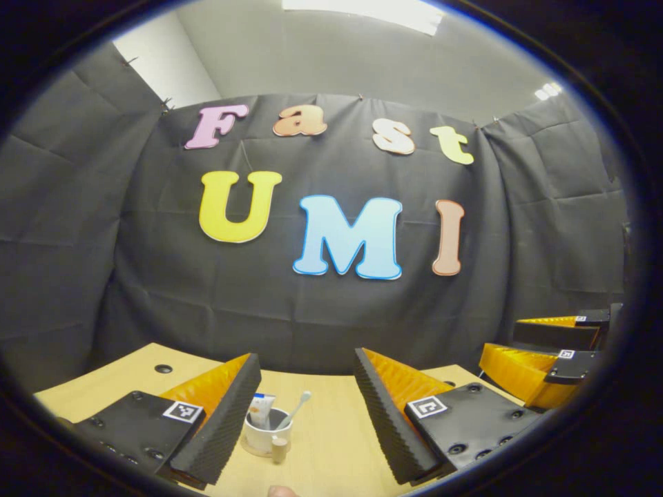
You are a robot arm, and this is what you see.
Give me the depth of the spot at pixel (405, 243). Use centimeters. 86.1
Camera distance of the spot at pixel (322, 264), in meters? 0.822
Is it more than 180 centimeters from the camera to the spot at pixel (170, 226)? no
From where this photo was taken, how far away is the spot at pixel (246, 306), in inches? 29.7
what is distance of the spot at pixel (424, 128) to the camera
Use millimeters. 1005
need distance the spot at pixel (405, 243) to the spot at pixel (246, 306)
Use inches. 26.8
